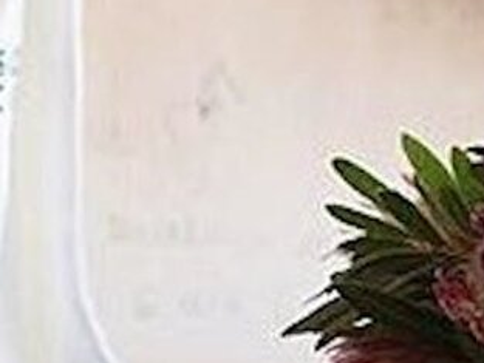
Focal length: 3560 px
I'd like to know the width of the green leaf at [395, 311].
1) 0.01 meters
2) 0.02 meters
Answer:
2
